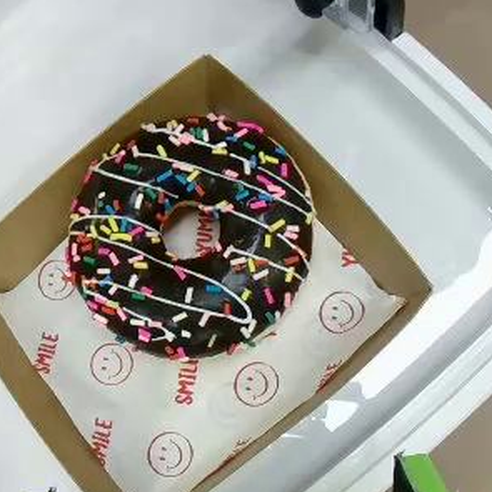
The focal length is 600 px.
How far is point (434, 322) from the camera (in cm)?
22.1
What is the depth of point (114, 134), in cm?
23.2
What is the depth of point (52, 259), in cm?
25.2
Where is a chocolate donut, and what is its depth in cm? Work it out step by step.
Pixel: (195, 307)
Edge pixels: (67, 257), (312, 218)
Apparent size = sqrt((312 - 67)^2 + (257 - 218)^2) = 248 px
Actual size: about 9.2 cm
Depth = focal length * actual size / apparent size = 600 * 9.2 / 248 = 22.3 cm
